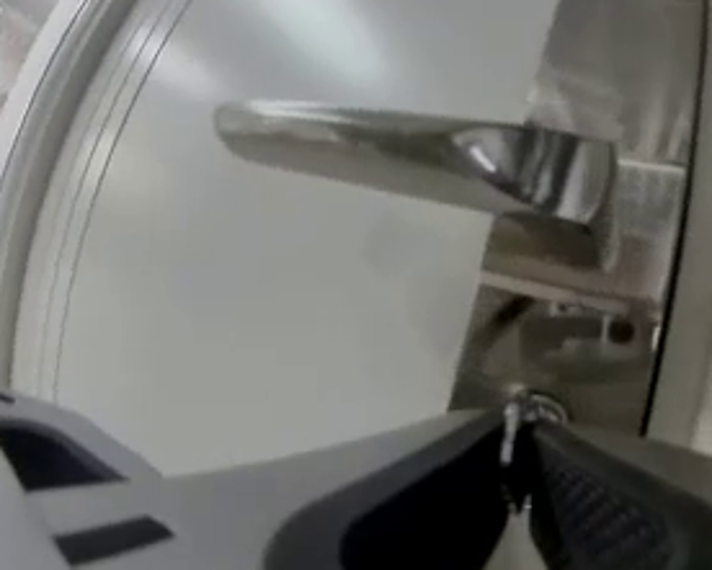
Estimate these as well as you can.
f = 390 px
Figure out whether point x=491, y=313 or point x=432, y=331 is nearer the camera. Tell me briefly.
Checking point x=432, y=331 against point x=491, y=313, the one with less depth is point x=491, y=313.
Figure out whether point x=419, y=346 or point x=426, y=475 is nearer the camera. Tell me briefly.
Checking point x=426, y=475 against point x=419, y=346, the one with less depth is point x=426, y=475.
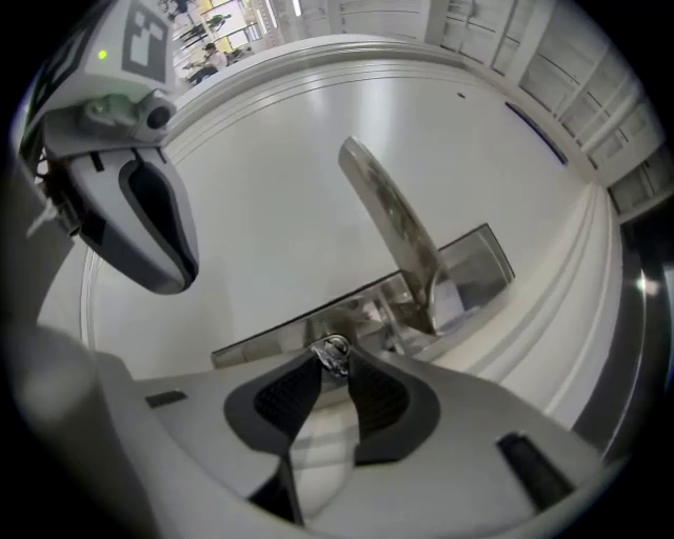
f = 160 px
Figure out whether point x=362, y=137 or point x=393, y=193 is nearer the camera. Tell me briefly.
Checking point x=393, y=193 against point x=362, y=137, the one with less depth is point x=393, y=193.
Figure out whether point x=245, y=156 or point x=449, y=207 is nearer the camera. Tell me briefly.
Checking point x=449, y=207 against point x=245, y=156, the one with less depth is point x=449, y=207.
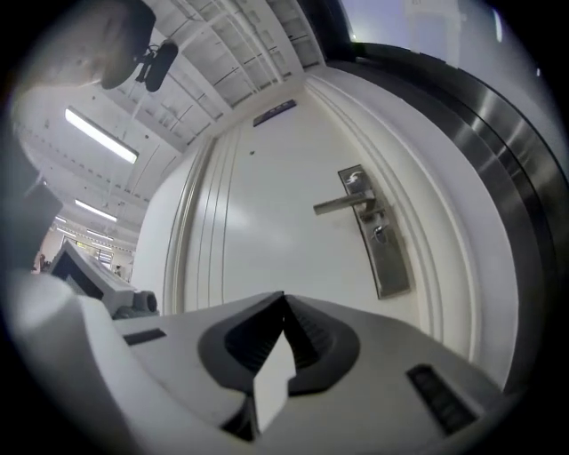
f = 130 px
Figure out whether point x=297, y=239 or point x=164, y=257 is nearer the camera. Tell me briefly.
Checking point x=164, y=257 against point x=297, y=239, the one with less depth is point x=297, y=239.
